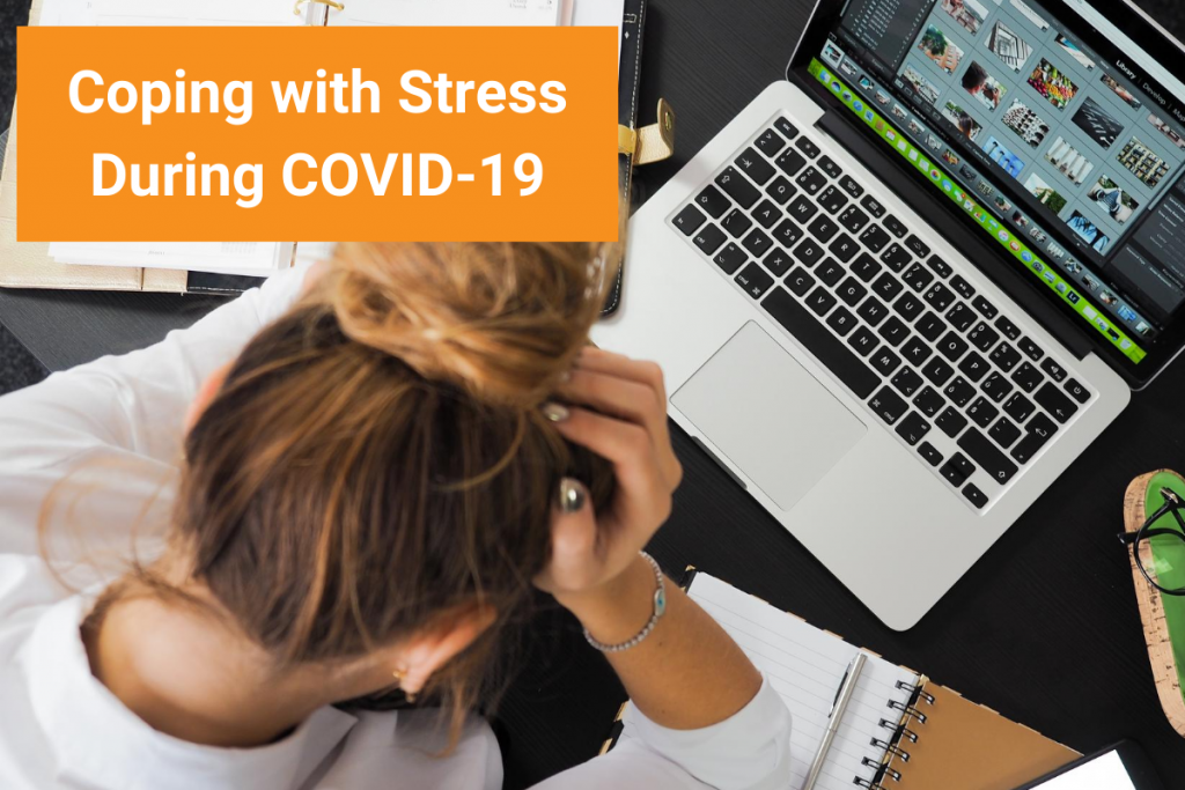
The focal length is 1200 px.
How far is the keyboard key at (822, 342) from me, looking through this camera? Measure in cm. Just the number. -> 77.1
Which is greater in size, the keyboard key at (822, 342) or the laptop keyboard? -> laptop keyboard
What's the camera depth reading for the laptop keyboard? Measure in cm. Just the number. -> 77.0
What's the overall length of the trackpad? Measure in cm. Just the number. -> 10.4
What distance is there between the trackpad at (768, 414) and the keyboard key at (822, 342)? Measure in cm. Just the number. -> 5.8
